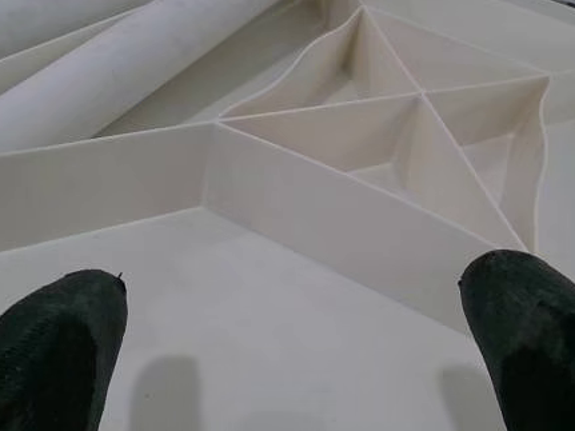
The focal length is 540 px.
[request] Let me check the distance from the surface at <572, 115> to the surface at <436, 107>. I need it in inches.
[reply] 3.7 in
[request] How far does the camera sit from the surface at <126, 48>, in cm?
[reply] 19.1 cm
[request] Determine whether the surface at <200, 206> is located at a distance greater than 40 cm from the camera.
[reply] no
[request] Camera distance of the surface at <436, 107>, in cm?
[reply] 22.7 cm
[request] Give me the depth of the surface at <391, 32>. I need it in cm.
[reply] 27.2 cm
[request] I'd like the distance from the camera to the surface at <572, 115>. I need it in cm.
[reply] 27.8 cm
